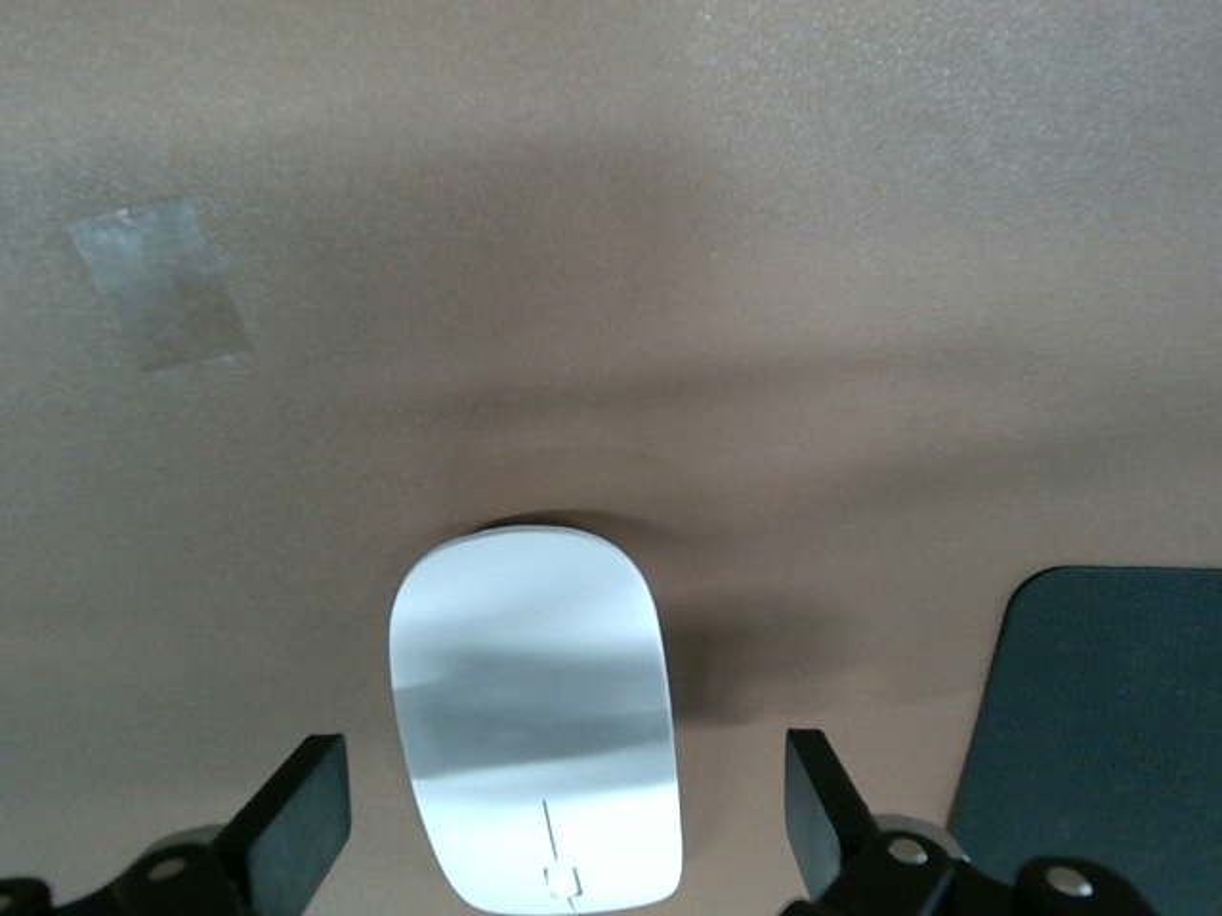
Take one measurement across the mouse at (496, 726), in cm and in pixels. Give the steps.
Physical span ≈ 5.9 cm
Edges: (402, 738), (671, 704)
Span in the image = sqrt((671 - 402)^2 + (738 - 704)^2) = 271 px
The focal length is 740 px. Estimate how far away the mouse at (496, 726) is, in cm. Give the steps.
Distance = focal length * physical span / span in the image = 740 * 5.9 / 271 = 16.1 cm
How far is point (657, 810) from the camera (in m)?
0.169
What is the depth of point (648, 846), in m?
0.174
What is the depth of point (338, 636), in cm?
17.0
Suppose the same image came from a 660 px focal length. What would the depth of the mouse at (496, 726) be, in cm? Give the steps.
Distance = focal length * physical span / span in the image = 660 * 5.9 / 271 = 14.4 cm
